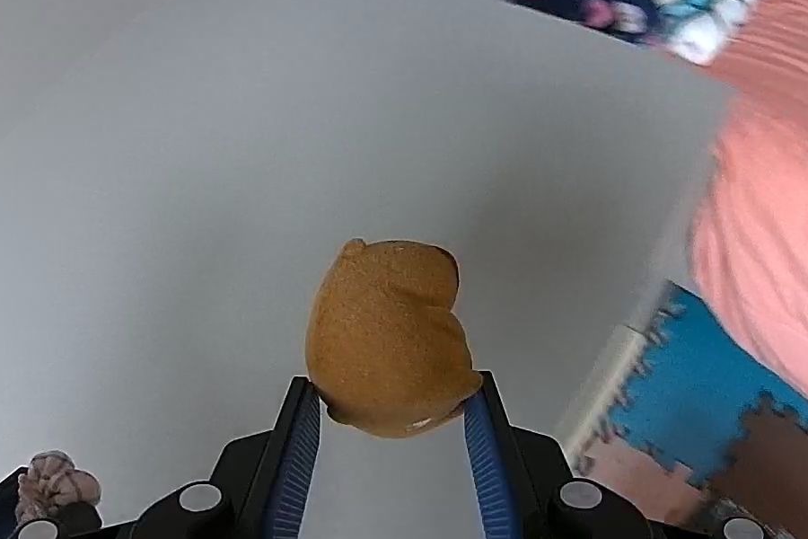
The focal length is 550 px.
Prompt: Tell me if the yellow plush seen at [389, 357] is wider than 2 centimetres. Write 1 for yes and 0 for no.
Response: 1

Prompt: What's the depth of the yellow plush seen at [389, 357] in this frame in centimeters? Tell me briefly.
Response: The distance from the camera to the yellow plush seen at [389, 357] is 11.0 centimetres.

